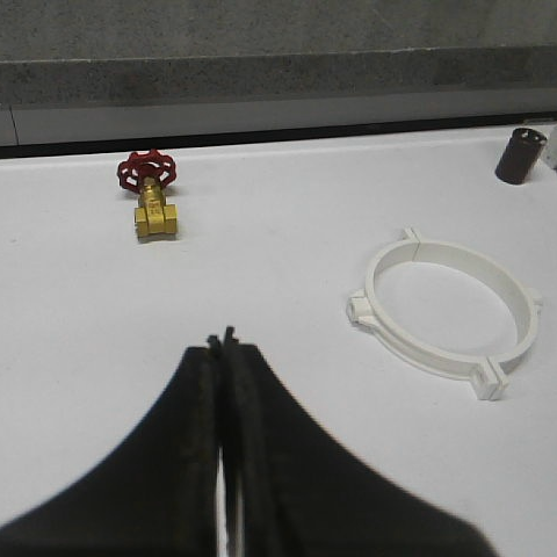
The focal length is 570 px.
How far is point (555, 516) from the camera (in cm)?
32.4
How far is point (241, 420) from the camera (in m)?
0.090
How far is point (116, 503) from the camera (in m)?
0.064
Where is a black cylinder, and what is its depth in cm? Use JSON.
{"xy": [525, 145], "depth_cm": 52.6}
